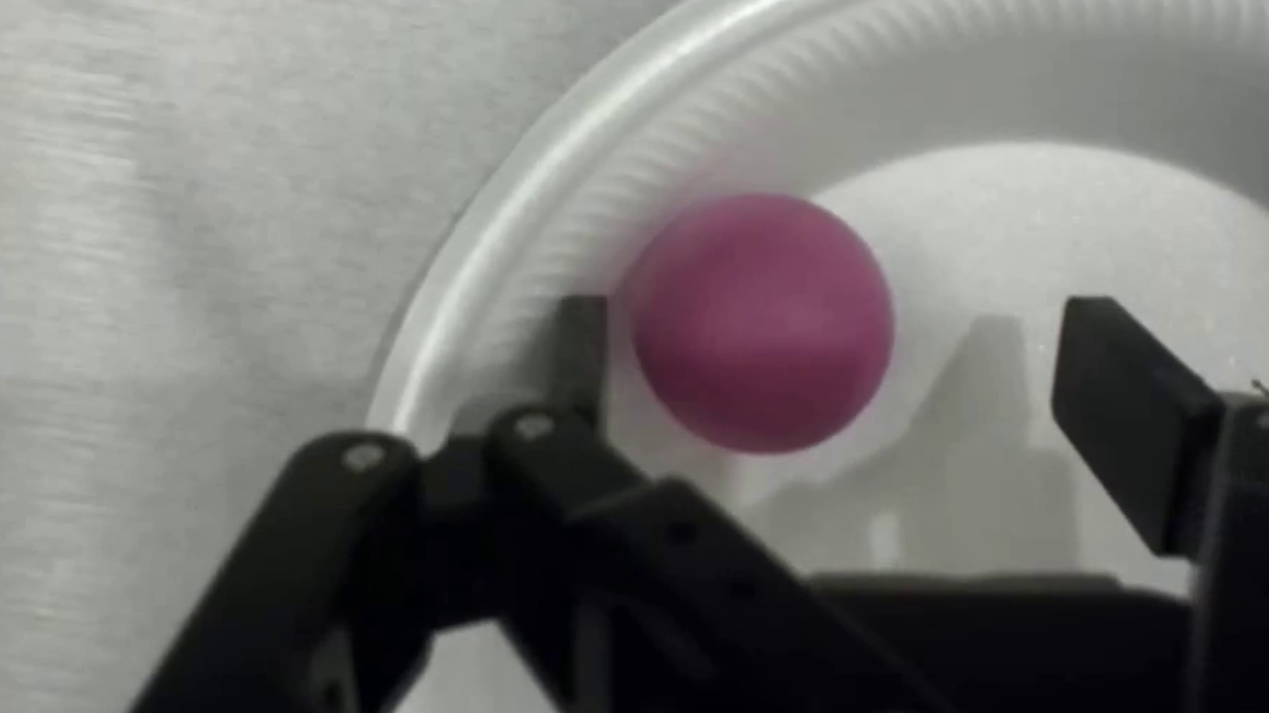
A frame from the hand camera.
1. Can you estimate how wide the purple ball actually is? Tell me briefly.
The estimated width of the purple ball is 0.038 metres.
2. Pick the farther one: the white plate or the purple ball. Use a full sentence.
Of the white plate and the purple ball, the one farther from the camera is the white plate.
